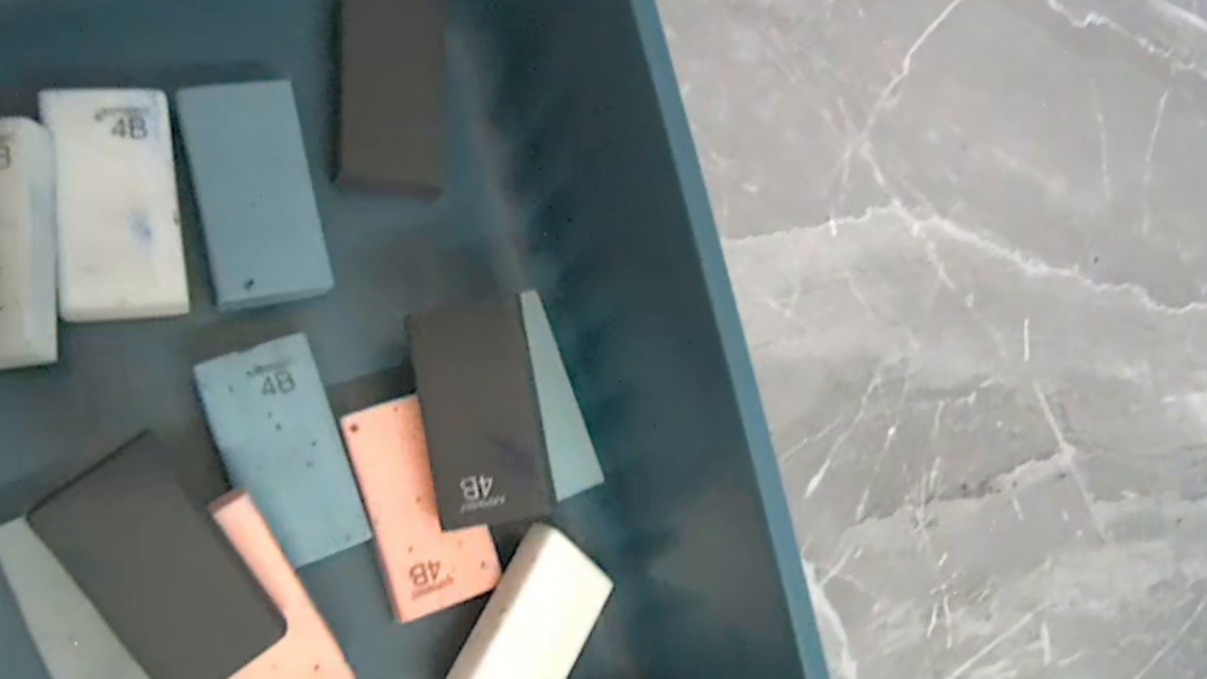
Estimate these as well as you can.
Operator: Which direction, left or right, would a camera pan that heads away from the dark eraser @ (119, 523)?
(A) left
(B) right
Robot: B
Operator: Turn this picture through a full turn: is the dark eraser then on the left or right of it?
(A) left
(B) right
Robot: A
